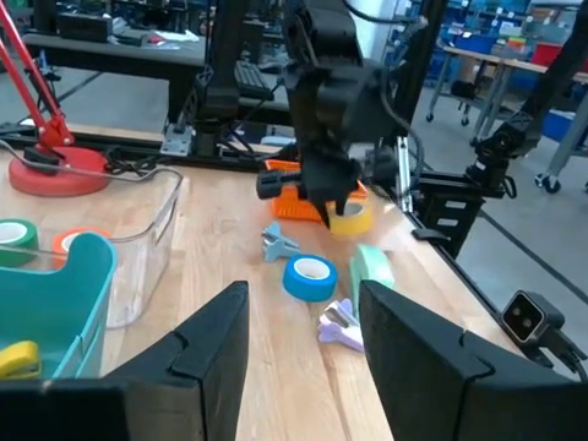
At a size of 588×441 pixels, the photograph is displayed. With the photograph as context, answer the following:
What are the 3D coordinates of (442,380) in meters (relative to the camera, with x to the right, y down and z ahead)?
(0.024, 0.026, 0.067)

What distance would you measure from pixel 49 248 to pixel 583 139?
4268mm

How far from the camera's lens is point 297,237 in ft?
1.903

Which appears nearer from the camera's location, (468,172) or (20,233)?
(20,233)

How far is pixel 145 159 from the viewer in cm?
68.9

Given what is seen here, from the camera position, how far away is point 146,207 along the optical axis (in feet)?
1.870

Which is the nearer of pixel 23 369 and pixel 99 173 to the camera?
pixel 23 369

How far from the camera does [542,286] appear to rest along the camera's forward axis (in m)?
2.277

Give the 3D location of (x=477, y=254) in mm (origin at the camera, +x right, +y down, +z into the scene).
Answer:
(1106, 205, 2483)

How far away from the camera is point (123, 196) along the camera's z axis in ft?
1.922

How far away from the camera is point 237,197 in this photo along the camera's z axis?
65.3 centimetres

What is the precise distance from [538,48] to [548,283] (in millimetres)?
2539

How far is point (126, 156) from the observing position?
27.26 inches

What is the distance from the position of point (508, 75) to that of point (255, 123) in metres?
3.845

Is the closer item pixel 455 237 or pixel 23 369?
pixel 23 369

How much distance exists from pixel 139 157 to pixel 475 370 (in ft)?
2.363

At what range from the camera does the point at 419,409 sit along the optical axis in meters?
0.074

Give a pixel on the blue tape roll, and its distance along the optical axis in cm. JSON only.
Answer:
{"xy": [310, 276], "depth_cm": 45.8}
